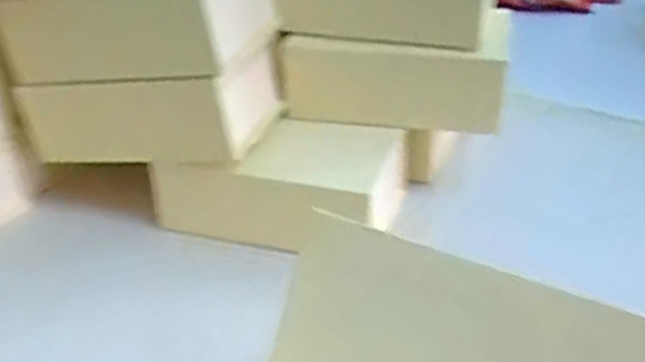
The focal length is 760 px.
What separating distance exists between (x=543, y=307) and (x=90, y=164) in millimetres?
365

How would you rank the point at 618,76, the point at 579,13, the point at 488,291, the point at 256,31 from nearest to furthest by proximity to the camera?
the point at 488,291
the point at 256,31
the point at 618,76
the point at 579,13

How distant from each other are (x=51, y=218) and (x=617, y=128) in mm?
481

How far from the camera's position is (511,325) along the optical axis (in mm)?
307

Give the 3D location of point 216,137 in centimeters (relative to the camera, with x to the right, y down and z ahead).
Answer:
(-6.9, -2.9, 50.4)

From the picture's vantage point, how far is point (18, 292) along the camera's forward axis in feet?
1.816

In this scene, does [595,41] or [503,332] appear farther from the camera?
[595,41]

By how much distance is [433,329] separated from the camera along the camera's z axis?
1.061ft

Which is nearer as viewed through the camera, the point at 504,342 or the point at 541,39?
the point at 504,342

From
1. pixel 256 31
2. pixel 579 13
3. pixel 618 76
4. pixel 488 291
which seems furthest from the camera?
pixel 579 13

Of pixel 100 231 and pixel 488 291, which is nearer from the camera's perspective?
pixel 488 291

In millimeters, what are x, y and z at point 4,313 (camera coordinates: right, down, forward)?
(-226, 95, 548)

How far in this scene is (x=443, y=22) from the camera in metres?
0.513

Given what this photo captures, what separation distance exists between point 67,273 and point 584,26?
2.051 ft

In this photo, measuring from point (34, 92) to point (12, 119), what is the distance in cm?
3.0

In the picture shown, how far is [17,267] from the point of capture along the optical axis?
55.5 centimetres

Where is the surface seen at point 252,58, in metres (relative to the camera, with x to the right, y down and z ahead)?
(-0.047, -0.083, 0.519)

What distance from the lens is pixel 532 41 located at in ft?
2.861

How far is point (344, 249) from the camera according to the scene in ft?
1.088

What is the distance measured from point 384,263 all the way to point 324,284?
1.21 inches

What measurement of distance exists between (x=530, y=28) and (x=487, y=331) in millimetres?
643

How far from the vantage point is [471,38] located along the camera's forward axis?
523mm

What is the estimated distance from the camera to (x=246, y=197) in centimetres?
52.1
